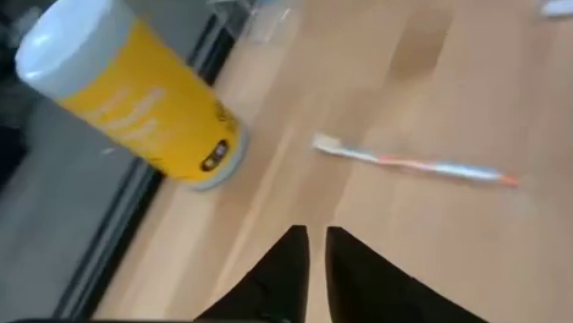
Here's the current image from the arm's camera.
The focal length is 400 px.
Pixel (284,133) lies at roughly 17.7 inches from the camera.
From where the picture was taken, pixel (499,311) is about 10.9 inches away.
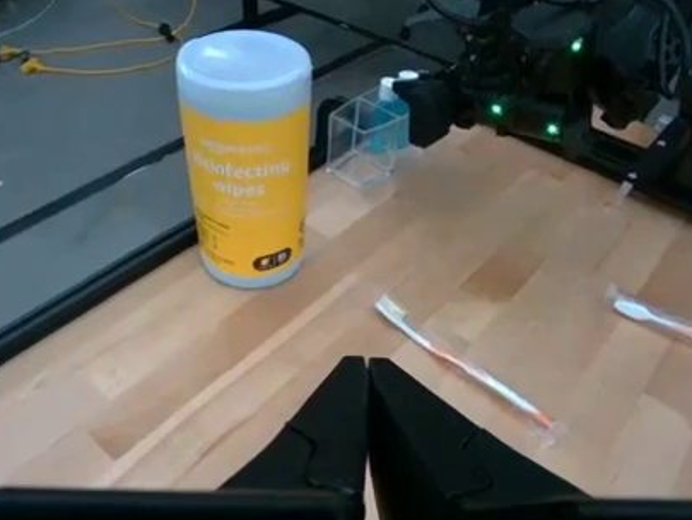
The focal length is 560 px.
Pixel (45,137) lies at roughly 86.3 inches from the camera.
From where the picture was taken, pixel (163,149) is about 86.2 inches away.
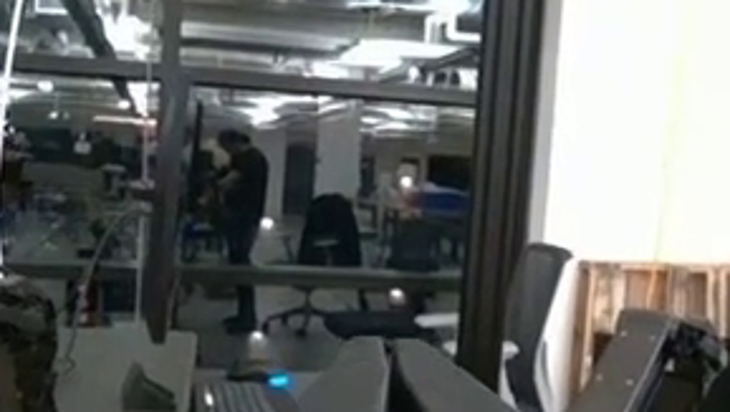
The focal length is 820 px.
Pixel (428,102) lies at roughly 152.9 inches from the camera.
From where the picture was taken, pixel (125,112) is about 137.6 inches away.
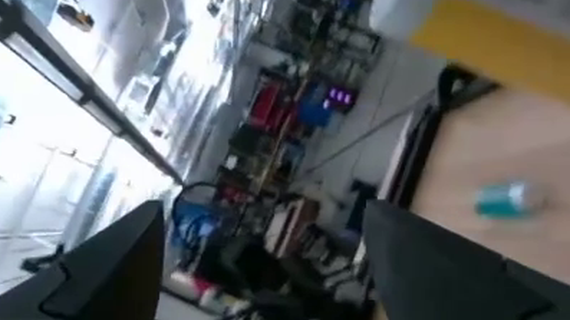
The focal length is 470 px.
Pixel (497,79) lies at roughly 14.8 inches from the camera.
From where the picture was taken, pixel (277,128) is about 237.2 inches away.
